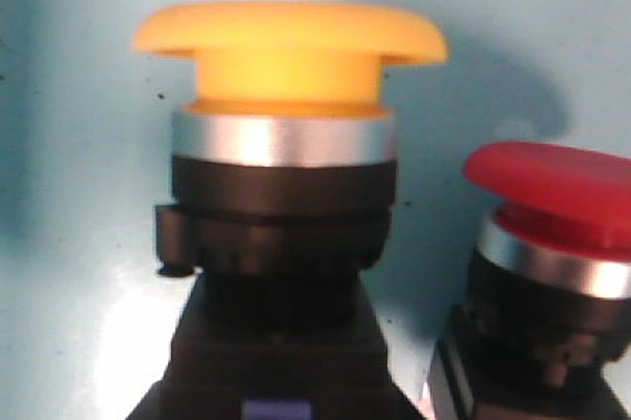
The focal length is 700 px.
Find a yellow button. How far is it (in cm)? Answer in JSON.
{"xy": [268, 56], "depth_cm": 8.3}
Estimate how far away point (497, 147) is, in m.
0.12
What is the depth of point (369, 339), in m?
0.09
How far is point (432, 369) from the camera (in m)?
0.14
